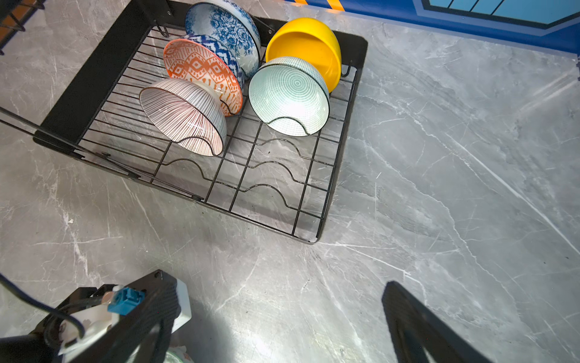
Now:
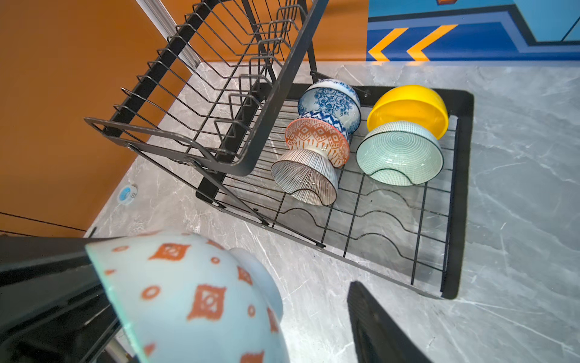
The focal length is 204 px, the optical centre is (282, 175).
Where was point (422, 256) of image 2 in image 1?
[309, 206]
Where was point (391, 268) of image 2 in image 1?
[279, 219]
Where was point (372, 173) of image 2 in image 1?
[270, 122]
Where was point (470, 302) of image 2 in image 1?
[342, 245]
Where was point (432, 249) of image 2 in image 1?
[318, 198]
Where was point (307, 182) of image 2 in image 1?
[199, 128]
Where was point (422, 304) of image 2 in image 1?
[303, 251]
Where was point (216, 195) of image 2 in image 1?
[80, 141]
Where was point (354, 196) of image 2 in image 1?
[250, 146]
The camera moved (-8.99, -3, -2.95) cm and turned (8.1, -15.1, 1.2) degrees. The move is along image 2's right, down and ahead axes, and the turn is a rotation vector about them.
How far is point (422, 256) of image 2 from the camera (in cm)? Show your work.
Match in image 1: (309, 206)
Lens distortion: small
Corrected for the turn = (309, 206) rotated by (-8.1, 15.1, -1.2) degrees = (370, 239)
Disparity in x = 370 - 422 = -52 px
Pixels from centre = 370 - 282 = 88 px
Depth = (focal length · move right - pixels from centre · move ahead) / disparity = (204 · (-8.99) - 88 · (-2.95)) / (-52) = (-1833.96 - (-259.6)) / (-52) = -1574.36 / (-52) = 30.3 cm
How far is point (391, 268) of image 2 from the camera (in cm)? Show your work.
Match in image 1: (279, 219)
Lens distortion: small, but non-square pixels can throw off triangulation
Estimated depth ≈ 30.4 cm
